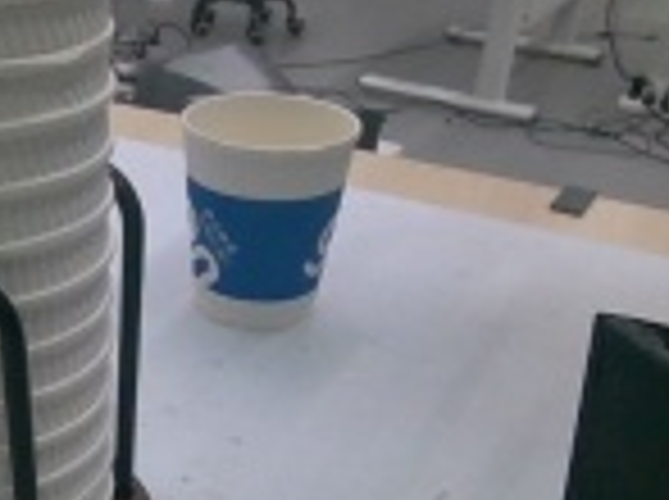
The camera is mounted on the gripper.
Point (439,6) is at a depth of 4008 millimeters.
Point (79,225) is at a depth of 241 millimeters.
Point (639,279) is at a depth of 564 millimeters.
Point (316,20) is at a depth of 3719 millimeters.
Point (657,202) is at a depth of 2424 millimeters.
